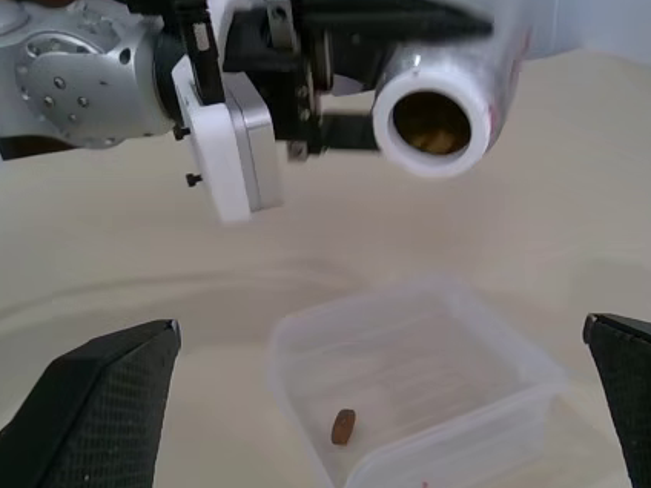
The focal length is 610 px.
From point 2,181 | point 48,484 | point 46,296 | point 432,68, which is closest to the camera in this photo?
point 48,484

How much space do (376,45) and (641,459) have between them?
7.30 inches

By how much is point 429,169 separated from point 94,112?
0.507ft

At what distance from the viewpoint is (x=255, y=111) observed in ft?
0.72

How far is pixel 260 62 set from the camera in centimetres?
23.5

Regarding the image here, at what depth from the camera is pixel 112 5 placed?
27.6cm

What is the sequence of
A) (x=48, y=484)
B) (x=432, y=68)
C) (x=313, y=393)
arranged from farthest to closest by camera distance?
(x=313, y=393), (x=432, y=68), (x=48, y=484)

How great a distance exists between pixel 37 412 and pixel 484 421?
205 millimetres

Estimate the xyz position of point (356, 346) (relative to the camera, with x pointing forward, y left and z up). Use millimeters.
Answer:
(334, -18, -57)

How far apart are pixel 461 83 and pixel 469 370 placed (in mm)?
160

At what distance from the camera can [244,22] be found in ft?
0.80

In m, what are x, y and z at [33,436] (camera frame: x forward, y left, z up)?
(0.063, 0.031, -0.020)

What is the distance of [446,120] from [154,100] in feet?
0.43

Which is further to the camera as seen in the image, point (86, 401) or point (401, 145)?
point (401, 145)

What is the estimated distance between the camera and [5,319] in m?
0.40

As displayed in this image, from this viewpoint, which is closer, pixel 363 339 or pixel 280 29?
pixel 280 29

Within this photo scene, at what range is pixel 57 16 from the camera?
27.2cm

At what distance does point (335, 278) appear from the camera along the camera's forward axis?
15.60 inches

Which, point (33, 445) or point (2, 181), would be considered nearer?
point (33, 445)

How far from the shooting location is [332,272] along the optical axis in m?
0.40

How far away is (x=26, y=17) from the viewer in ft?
0.89

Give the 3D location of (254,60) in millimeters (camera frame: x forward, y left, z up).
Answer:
(235, 27, 69)
